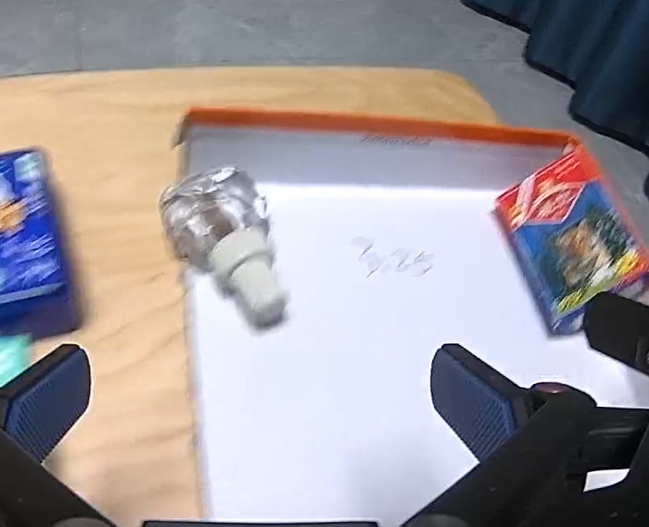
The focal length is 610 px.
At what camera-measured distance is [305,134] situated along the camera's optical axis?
29.6 cm

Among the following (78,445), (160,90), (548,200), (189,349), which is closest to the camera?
(78,445)

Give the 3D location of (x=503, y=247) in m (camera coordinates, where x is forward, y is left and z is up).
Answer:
(0.329, -0.100, 0.008)

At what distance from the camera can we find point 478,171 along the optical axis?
336 mm

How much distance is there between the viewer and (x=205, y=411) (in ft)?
0.78

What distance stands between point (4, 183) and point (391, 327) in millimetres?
190

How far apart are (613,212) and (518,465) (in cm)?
24.3

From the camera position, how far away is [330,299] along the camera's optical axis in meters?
0.28

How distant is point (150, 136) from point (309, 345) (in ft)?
0.50

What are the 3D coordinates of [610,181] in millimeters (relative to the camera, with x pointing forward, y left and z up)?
(1073, -559, 148)

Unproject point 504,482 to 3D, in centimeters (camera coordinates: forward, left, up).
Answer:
(7.5, -2.4, -3.0)

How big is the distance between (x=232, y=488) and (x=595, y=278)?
0.633 ft

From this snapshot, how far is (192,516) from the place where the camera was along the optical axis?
21.1 cm

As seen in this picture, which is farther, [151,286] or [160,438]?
[151,286]

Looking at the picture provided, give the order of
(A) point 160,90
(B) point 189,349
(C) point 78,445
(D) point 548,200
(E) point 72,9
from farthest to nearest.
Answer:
(E) point 72,9 > (A) point 160,90 > (D) point 548,200 > (B) point 189,349 > (C) point 78,445

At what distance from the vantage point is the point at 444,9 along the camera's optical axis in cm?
134.4

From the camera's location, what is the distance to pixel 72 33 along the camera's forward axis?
0.98m

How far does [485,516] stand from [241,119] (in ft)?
0.80

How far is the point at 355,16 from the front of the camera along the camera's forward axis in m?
1.23

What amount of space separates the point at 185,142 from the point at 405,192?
12.6 centimetres

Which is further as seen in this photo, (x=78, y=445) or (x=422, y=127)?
(x=422, y=127)

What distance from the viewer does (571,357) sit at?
295 millimetres

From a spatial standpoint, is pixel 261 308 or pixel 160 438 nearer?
pixel 160 438
